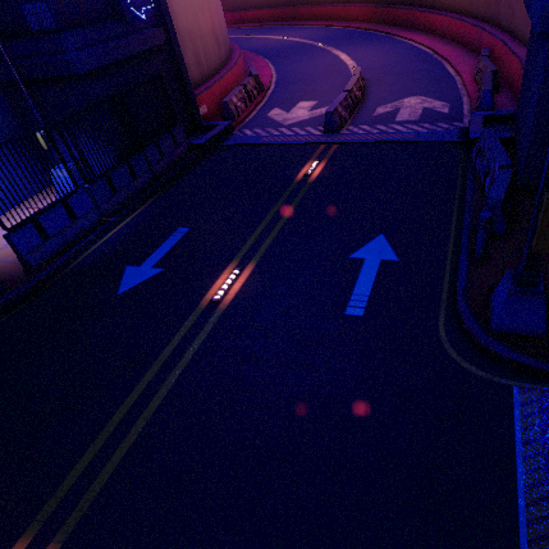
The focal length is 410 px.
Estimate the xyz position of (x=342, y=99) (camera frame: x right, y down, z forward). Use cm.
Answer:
(279, -697, 1658)

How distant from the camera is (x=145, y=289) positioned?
9.93m

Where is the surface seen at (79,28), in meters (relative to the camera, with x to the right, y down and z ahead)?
(-5.74, -7.32, 13.44)

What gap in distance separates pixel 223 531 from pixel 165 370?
3221mm

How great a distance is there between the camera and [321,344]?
7369 mm

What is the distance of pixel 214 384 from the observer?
7.16 m

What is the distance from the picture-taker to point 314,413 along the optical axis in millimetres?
6243

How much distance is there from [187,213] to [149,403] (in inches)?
275

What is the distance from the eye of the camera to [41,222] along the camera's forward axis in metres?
11.4

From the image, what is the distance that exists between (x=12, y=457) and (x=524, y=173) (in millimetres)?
11968

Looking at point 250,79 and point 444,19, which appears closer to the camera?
point 250,79

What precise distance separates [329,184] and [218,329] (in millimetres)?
6406

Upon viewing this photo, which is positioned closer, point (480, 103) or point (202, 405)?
point (202, 405)

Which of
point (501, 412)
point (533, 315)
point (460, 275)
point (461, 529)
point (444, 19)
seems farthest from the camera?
point (444, 19)

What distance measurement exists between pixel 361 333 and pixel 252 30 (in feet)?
155

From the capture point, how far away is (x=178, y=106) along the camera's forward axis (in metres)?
17.7

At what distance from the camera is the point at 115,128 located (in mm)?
14368

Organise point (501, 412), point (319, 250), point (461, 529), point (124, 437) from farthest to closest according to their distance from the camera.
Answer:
point (319, 250) > point (124, 437) > point (501, 412) > point (461, 529)

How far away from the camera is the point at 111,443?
664 centimetres

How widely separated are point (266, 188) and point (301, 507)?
984cm

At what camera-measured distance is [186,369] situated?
760 cm

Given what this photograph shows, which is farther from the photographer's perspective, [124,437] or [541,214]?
[124,437]

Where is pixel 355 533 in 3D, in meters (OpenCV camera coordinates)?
(0.99, 3.17, 4.77)
